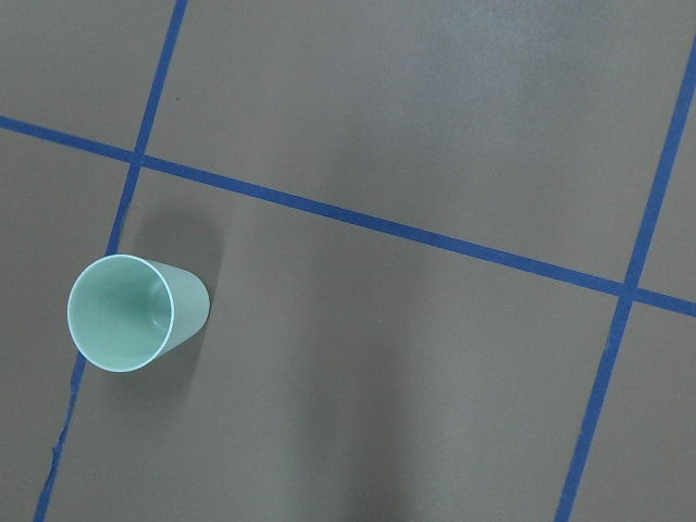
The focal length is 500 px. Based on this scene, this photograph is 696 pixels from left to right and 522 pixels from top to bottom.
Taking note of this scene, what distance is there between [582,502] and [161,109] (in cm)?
45.7

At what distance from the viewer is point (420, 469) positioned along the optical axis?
391mm

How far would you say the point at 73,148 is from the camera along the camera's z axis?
1.418ft

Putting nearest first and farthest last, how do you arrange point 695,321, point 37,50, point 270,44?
point 695,321 < point 270,44 < point 37,50

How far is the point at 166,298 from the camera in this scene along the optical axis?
418mm

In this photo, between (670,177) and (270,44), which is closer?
(670,177)

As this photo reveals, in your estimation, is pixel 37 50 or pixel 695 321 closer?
pixel 695 321

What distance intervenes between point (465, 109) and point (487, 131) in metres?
0.024

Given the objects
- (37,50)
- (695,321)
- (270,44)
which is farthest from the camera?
(37,50)

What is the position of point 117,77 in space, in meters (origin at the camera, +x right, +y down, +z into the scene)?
(-0.197, -0.155, 0.428)

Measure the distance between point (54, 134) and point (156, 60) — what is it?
110 mm

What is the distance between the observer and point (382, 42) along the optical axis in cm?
39.9

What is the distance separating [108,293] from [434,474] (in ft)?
0.935

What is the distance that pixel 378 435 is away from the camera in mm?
396

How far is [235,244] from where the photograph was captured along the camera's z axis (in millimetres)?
412

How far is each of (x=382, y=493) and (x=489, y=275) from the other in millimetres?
191

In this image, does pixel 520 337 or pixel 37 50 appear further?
pixel 37 50

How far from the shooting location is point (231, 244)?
0.413 m

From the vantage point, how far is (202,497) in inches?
16.28

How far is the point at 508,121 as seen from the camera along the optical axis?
385mm

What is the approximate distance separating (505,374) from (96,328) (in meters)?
0.304

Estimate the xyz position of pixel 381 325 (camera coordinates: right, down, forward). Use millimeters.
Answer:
(26, 53, 397)

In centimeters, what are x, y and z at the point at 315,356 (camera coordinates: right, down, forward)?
(-2.6, 7.8, 40.3)
